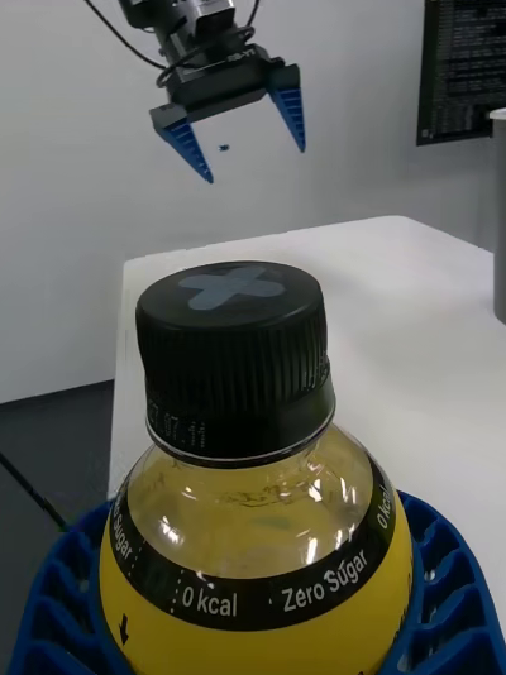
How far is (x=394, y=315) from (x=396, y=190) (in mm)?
1508

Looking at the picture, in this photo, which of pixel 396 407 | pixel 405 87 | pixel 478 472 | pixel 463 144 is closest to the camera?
pixel 478 472

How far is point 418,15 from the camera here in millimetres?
1717

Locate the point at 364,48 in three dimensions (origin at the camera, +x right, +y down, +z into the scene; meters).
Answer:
(0.394, -1.017, 1.720)

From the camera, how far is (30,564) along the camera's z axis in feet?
4.146

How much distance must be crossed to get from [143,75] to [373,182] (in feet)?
3.035

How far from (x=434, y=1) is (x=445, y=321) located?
123.9cm

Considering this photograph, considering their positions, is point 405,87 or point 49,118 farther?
point 405,87

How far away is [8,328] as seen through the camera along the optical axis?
1777 millimetres

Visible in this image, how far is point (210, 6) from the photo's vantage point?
45.7 centimetres

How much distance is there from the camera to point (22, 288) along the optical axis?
1.738 metres

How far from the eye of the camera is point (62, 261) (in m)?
1.742

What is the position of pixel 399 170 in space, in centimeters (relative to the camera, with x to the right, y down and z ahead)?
(57.5, -66.0, 193.6)

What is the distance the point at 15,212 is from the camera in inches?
64.43

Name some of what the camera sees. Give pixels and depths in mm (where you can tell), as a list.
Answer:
- dark screen (493, 27): 1451 mm
- bottle (261, 494)

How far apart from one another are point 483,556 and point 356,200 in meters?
1.796

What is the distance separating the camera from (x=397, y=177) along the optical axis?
194.7 cm

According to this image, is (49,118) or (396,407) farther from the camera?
(49,118)
